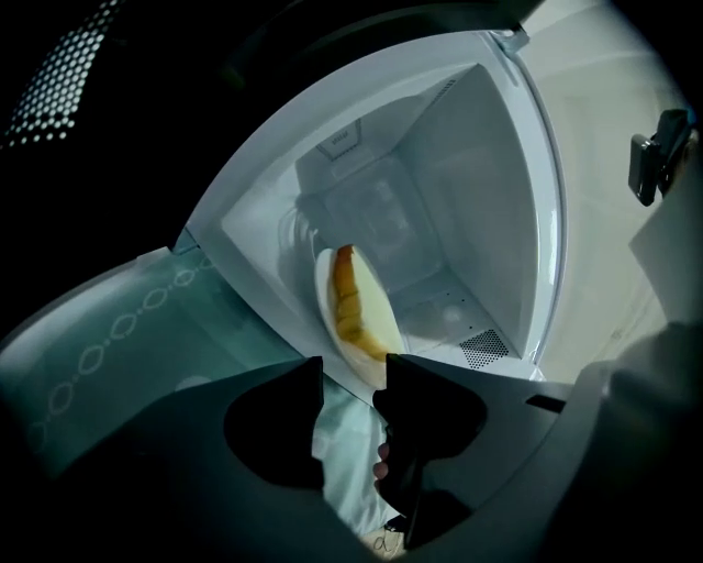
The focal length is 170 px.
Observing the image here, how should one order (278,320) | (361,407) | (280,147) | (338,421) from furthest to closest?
(361,407) → (338,421) → (278,320) → (280,147)

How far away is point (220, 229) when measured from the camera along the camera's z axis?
0.291 feet

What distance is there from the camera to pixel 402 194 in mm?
302

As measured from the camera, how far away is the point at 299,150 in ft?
0.24

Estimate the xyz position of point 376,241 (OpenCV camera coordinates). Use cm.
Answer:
(5.2, -7.8, 35.4)

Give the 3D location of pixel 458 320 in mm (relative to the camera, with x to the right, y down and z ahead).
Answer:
(176, 72, 243)

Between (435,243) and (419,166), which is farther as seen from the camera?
(435,243)

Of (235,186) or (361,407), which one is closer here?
(235,186)

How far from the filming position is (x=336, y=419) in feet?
0.50

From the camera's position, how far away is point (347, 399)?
7.25 inches

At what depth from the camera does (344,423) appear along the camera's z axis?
0.16 metres

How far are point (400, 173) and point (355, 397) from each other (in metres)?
0.38

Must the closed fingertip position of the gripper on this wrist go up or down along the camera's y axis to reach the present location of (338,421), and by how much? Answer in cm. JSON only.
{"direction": "down", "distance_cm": 11.1}

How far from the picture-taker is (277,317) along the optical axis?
0.12 m

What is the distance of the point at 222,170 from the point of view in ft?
0.20

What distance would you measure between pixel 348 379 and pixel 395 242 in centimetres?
28.4

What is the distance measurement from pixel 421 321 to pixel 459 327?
0.07m

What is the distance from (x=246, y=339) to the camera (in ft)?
0.38

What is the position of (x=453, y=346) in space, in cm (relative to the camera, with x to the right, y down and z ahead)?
(15.1, 10.5, 21.6)

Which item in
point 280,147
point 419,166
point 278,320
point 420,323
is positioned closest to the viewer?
point 280,147

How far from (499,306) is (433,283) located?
0.16 metres

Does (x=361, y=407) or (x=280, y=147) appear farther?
(x=361, y=407)

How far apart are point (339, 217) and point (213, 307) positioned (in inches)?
10.99

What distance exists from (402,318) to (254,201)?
0.31 m

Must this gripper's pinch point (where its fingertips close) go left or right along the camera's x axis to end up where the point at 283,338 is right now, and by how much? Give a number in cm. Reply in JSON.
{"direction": "left", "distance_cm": 6.7}

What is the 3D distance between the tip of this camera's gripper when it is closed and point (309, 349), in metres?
0.06

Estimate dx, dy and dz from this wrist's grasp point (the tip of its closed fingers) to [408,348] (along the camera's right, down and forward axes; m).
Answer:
(0.085, 0.066, 0.148)
